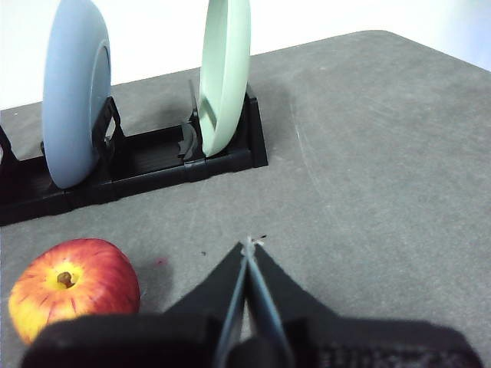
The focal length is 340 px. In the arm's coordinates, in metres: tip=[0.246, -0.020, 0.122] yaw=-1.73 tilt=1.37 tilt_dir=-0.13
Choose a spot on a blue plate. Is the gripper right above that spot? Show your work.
Blue plate: at (75, 92)
Where the gripper would land: below the picture
Error right in the picture: about -0.143 m
Error up in the picture: about 0.182 m
Picture right, in the arm's axes = (cos(yaw), sin(yaw)) = (cos(-1.73), sin(-1.73)) = (-0.159, -0.987)
Picture up, in the arm's axes = (-sin(yaw), cos(yaw)) = (0.987, -0.159)
Move = error right * picture right + error up * picture up = -0.143 * (-0.159, -0.987) + 0.182 * (0.987, -0.159) = (0.202, 0.112) m
Target = tip + move = (0.246, -0.020) + (0.202, 0.112) = (0.448, 0.092) m
Length of the move = sqrt(0.202^2 + 0.112^2) = 0.231 m
Lined up (within 0.02 m)? 0.231 >= 0.02, so no
